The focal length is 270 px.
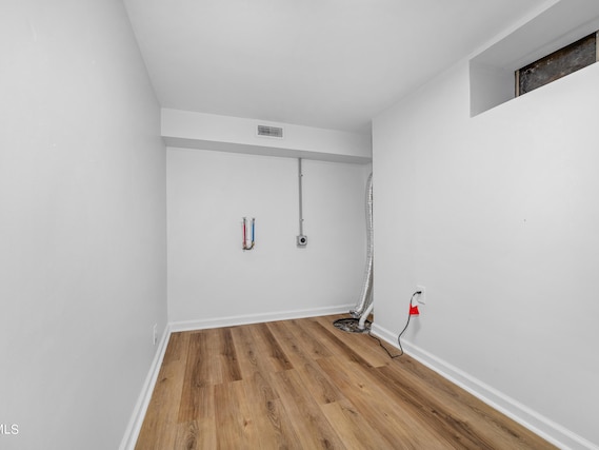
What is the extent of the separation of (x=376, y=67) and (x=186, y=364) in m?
2.88

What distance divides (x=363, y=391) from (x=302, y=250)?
75.9 inches

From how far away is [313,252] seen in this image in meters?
3.65

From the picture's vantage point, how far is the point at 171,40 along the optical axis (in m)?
1.76

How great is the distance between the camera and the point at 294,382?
6.70 feet

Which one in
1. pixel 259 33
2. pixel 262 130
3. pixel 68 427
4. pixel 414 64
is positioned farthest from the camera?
pixel 262 130

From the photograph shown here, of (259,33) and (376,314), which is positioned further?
(376,314)

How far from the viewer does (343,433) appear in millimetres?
1537

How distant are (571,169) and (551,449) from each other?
1.47m

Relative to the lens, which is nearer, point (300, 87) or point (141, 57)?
point (141, 57)

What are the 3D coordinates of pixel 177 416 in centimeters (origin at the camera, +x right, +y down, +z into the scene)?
(-75, 118, 168)

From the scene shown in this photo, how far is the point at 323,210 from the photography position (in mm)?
3700

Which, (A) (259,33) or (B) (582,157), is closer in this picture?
(B) (582,157)

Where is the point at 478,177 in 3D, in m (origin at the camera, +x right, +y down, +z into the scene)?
(1.25, -0.33, 1.88)

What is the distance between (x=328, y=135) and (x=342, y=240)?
1.42 meters

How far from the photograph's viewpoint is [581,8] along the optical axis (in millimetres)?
1446

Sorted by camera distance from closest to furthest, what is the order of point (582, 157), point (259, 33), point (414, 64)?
1. point (582, 157)
2. point (259, 33)
3. point (414, 64)

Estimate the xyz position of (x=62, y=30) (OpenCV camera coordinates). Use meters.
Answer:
(-0.71, -0.58, 0.81)

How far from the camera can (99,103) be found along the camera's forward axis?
110 centimetres

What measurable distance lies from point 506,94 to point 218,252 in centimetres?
311

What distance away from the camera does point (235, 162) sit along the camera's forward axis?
10.9 feet

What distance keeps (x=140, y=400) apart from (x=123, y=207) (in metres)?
1.21

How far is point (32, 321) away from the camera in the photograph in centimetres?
65
